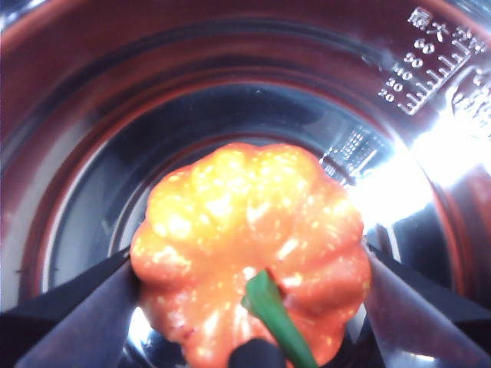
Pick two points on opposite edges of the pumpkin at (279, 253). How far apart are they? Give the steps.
True size ≈ 7.5 cm
Edge pixels: (130, 259), (363, 250)
Apparent size = √((363 − 130)² + (259 − 250)²) = 233 px
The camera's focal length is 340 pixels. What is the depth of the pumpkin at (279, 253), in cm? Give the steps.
Distance = focal length × true size / apparent size = 340 × 7.5 / 233 = 10.9 cm
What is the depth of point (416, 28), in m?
0.125
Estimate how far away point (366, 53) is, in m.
0.143
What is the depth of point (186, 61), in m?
0.153
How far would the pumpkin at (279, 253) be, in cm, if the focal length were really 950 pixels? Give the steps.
Distance = focal length × true size / apparent size = 950 × 7.5 / 233 = 30.6 cm
